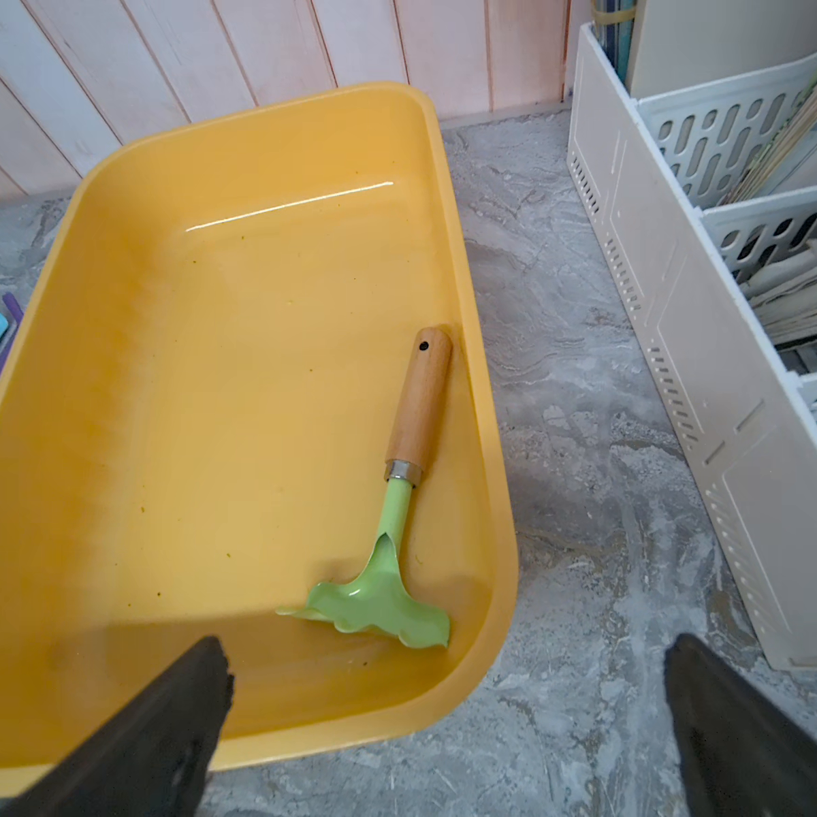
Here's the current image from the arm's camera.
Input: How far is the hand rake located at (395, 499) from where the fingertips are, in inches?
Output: The hand rake located at (395, 499) is 5.7 in away.
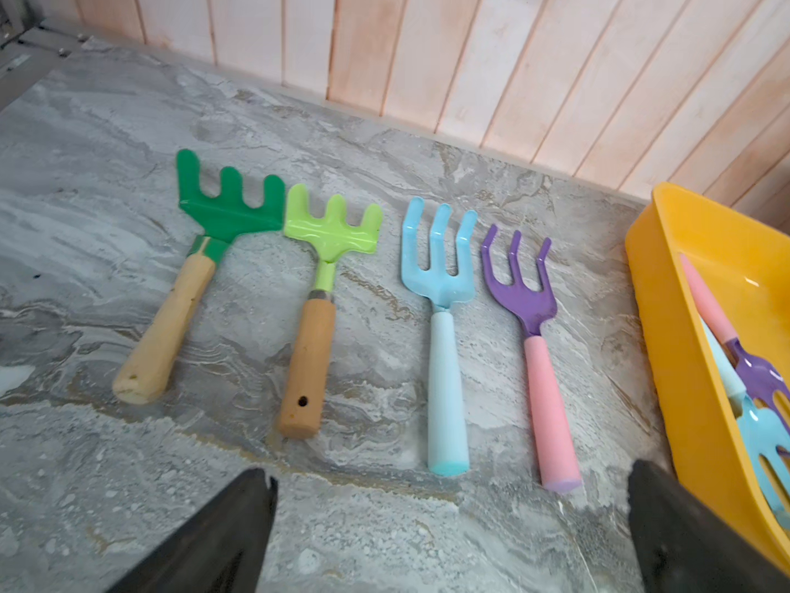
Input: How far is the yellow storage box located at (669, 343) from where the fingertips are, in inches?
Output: The yellow storage box located at (669, 343) is 11.3 in away.
